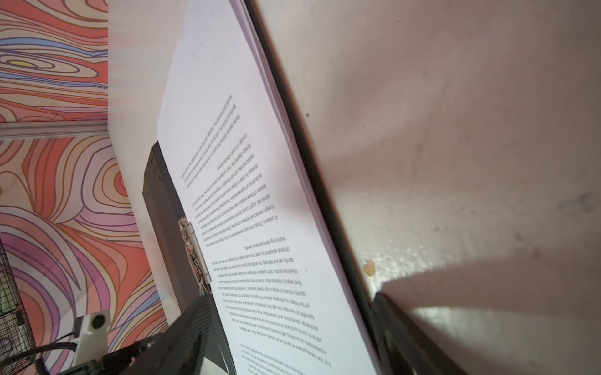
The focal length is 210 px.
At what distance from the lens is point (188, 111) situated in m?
0.187

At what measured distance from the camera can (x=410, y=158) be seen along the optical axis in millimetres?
72

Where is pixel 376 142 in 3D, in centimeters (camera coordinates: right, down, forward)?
(3.3, -1.6, 7.9)

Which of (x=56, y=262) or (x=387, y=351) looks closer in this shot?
(x=387, y=351)

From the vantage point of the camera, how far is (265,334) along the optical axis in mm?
178

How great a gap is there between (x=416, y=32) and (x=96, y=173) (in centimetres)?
92.4

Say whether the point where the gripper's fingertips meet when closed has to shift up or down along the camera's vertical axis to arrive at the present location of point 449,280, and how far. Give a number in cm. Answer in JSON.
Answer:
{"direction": "up", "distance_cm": 2.0}

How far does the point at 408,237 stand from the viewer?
0.079 metres

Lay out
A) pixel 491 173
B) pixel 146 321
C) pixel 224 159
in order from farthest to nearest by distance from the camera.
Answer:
1. pixel 146 321
2. pixel 224 159
3. pixel 491 173

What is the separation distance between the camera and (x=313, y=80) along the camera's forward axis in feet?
0.304

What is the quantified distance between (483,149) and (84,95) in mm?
823

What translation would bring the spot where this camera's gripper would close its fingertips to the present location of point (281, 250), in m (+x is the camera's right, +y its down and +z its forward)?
(-0.005, -0.013, 0.039)

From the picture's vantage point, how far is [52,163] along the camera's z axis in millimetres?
637

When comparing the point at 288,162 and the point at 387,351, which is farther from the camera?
the point at 288,162

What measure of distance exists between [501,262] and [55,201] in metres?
0.949

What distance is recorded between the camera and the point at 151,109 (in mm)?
279

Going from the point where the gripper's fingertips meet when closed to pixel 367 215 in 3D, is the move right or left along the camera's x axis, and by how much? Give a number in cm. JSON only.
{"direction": "right", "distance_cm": 3.4}

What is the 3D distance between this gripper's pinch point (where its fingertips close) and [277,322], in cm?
7.7

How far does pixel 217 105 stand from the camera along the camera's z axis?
15.0cm

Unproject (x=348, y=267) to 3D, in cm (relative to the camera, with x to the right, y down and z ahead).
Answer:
(2.8, 3.6, 10.3)

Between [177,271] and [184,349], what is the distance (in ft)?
1.187

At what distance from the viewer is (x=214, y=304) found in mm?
260

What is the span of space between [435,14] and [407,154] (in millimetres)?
38

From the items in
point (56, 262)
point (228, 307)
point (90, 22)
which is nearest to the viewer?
point (228, 307)

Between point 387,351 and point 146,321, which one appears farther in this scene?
point 146,321

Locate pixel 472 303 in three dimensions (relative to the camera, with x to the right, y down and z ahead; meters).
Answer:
(0.060, 0.036, 0.069)

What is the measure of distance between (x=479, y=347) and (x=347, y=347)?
0.061m
